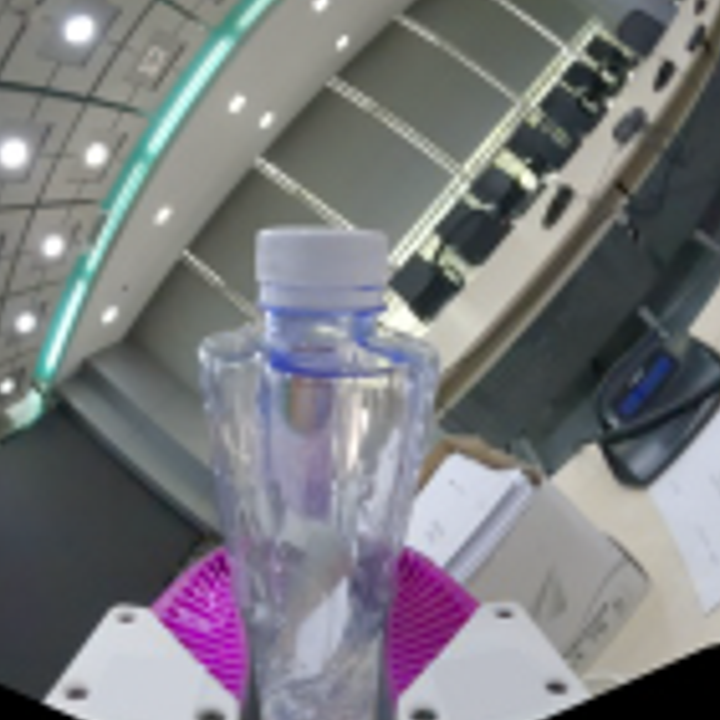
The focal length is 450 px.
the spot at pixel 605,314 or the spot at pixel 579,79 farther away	the spot at pixel 579,79
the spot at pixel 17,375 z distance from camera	10.3 feet
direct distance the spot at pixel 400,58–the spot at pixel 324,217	7.4 feet
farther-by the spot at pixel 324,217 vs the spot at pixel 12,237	9.2 feet
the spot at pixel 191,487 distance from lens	14.0 feet
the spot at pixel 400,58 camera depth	14.5 feet
